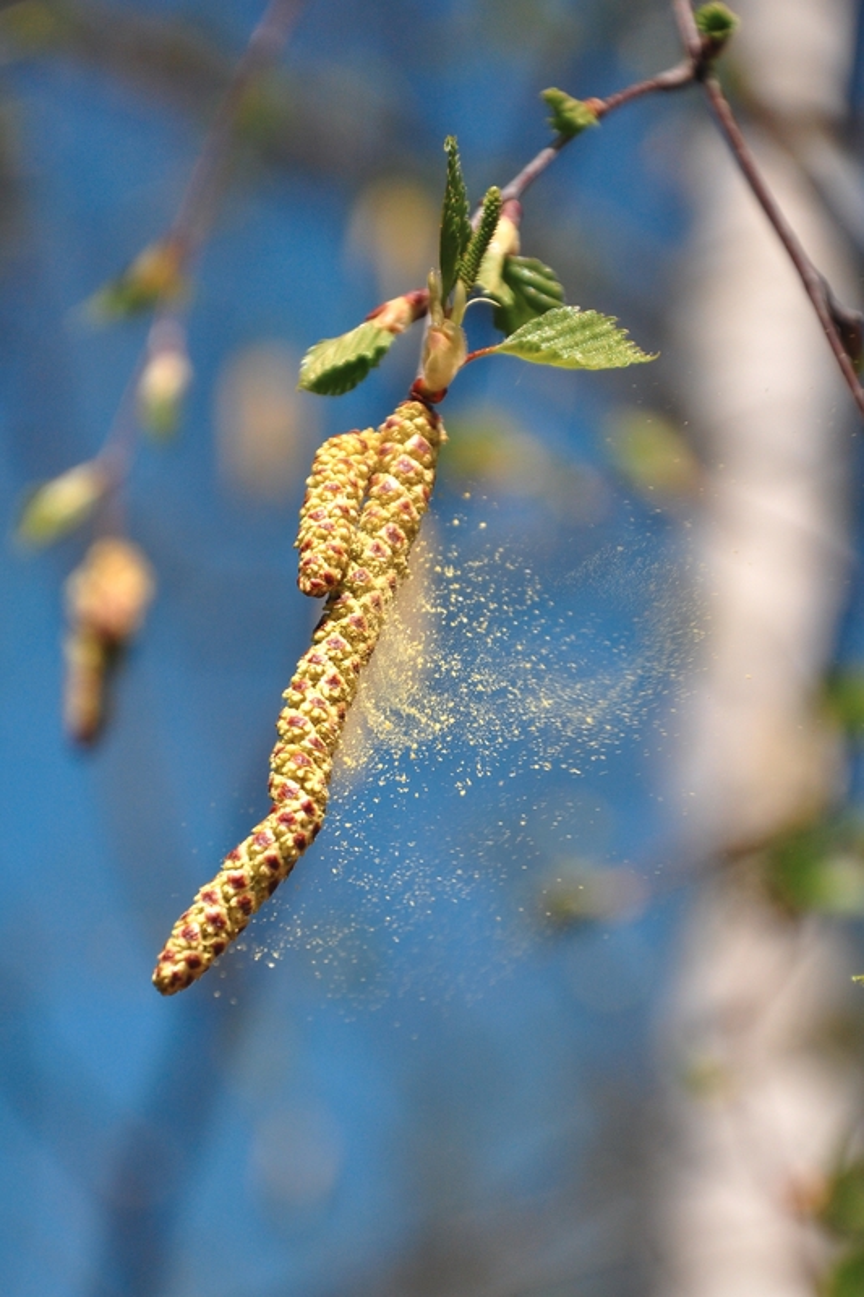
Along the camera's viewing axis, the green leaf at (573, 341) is 14.5 cm out.
